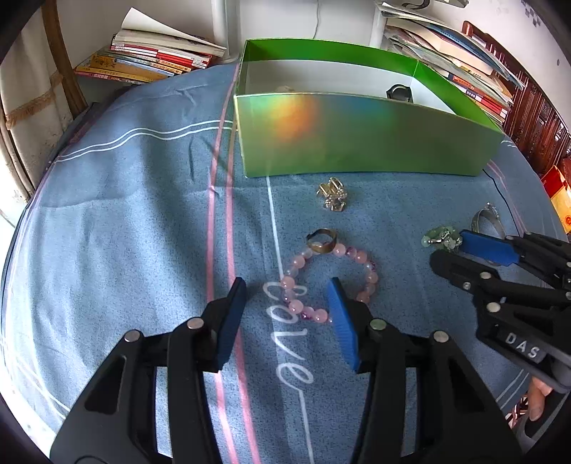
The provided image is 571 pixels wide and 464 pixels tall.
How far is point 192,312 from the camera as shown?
0.383ft

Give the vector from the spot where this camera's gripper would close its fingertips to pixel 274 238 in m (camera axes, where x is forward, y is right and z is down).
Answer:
(0.016, -0.007, -0.027)

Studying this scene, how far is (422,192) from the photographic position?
0.561ft

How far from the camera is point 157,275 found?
0.128 metres

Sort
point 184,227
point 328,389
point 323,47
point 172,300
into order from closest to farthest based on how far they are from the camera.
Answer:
point 328,389 < point 172,300 < point 184,227 < point 323,47

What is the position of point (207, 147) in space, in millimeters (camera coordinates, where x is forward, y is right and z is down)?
(192, -75, -76)

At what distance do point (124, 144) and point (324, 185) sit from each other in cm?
24.1

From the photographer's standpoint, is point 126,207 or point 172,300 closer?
point 172,300

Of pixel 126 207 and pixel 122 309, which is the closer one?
pixel 122 309

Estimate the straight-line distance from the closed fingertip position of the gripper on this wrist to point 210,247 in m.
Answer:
0.055

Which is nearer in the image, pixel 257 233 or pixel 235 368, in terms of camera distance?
pixel 235 368

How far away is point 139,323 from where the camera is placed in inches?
4.35

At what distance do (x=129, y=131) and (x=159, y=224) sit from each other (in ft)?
0.568

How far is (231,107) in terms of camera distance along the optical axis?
23.1 cm

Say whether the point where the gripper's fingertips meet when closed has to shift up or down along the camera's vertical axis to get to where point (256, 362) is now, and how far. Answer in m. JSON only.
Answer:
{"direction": "down", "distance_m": 0.040}

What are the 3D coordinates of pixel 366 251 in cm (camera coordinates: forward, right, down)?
(14.1, 5.5, 1.7)

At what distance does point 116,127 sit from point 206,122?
0.169 meters

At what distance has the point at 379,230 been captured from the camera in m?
0.151

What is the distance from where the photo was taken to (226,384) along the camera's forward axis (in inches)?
3.77

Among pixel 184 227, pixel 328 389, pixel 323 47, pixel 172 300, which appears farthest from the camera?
pixel 323 47

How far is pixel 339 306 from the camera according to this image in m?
0.094

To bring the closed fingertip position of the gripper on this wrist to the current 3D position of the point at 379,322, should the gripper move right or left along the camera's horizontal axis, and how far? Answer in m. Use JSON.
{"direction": "right", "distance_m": 0.038}

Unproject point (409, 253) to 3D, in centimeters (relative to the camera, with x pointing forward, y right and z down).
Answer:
(14.1, 9.1, 1.9)

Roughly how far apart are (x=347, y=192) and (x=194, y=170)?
13.3 cm

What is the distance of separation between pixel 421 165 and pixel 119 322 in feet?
0.915

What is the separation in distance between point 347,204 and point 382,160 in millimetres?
52

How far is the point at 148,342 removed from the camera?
6.6 cm
